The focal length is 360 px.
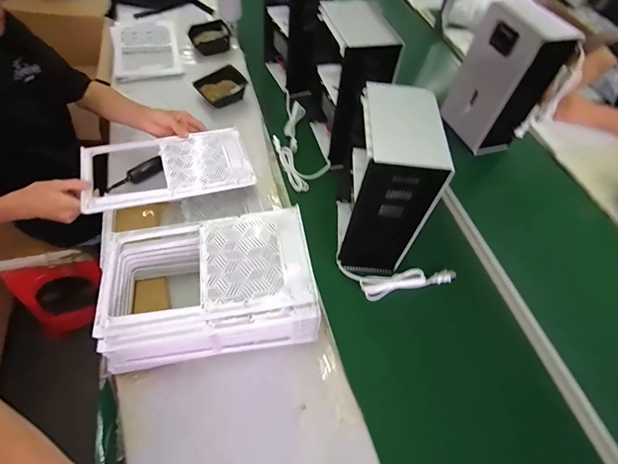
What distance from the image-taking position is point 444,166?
56.9 centimetres

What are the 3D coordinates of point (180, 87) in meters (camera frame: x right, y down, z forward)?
(-0.413, -0.464, 1.162)

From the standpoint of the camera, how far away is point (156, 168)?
94.2 cm

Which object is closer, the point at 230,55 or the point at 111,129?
the point at 111,129

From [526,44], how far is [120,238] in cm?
102.5

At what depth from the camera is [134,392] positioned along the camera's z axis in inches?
25.27

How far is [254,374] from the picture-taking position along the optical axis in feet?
2.233

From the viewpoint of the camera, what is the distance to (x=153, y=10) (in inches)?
57.04

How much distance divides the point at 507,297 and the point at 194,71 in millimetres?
1163

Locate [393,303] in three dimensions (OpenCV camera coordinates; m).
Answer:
(0.236, 0.201, 1.013)

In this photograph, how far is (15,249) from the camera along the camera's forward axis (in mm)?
1255

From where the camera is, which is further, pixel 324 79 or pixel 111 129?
pixel 111 129

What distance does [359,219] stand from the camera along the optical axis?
68.2cm

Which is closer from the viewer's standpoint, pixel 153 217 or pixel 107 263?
pixel 107 263

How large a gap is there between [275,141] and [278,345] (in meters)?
0.614

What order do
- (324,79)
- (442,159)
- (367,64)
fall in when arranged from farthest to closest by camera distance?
(324,79), (367,64), (442,159)

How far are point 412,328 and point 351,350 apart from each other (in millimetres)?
176

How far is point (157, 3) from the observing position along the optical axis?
1440mm

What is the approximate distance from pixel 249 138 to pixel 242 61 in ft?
1.555

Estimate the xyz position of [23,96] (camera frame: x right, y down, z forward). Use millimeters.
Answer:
(-753, -356, 952)

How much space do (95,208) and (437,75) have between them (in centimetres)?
160.0

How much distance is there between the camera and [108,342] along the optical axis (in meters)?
0.568

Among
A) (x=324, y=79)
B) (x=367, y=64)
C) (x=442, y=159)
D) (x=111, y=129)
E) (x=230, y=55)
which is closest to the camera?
(x=442, y=159)
